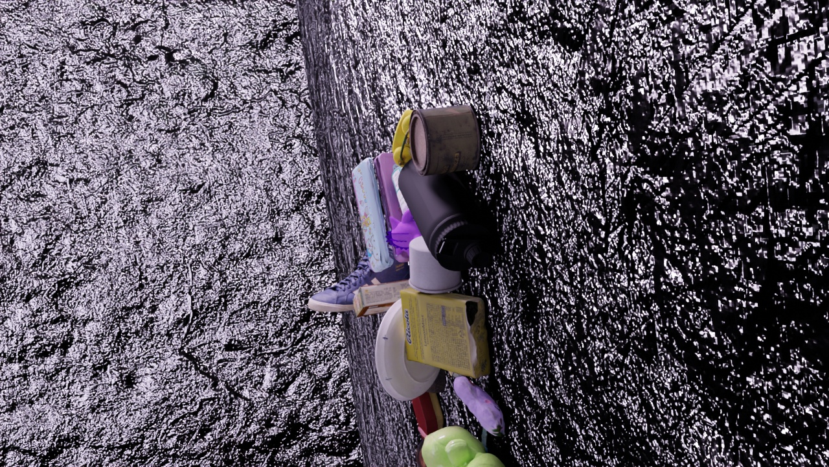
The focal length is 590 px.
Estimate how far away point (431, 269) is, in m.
0.905
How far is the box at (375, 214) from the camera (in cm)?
112.7
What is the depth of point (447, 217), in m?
0.781
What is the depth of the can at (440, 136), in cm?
80.4
